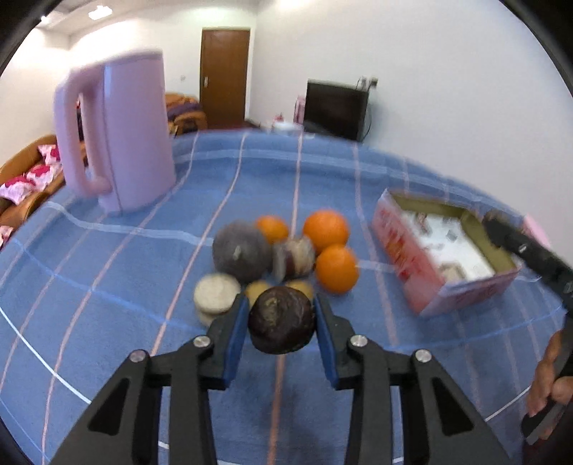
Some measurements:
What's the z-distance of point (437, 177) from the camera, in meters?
Roughly 0.308 meters.
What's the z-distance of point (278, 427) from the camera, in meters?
Roughly 0.099 meters.
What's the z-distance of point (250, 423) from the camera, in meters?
Roughly 0.100 meters.
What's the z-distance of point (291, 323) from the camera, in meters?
Roughly 0.102 meters.
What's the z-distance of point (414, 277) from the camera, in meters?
Roughly 0.179 meters.
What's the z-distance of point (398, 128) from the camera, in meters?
Roughly 1.178 meters.
